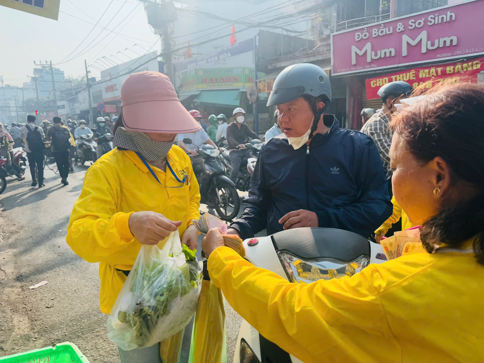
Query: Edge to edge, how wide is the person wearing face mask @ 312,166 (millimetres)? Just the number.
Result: 549
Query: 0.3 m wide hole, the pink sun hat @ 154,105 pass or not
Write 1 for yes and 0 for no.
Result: 1
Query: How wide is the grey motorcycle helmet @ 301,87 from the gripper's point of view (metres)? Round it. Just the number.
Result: 0.25
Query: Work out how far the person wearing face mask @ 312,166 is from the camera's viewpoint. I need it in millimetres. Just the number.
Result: 1771
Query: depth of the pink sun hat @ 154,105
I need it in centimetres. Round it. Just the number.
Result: 155
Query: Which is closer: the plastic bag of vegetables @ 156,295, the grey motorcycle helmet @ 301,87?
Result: plastic bag of vegetables
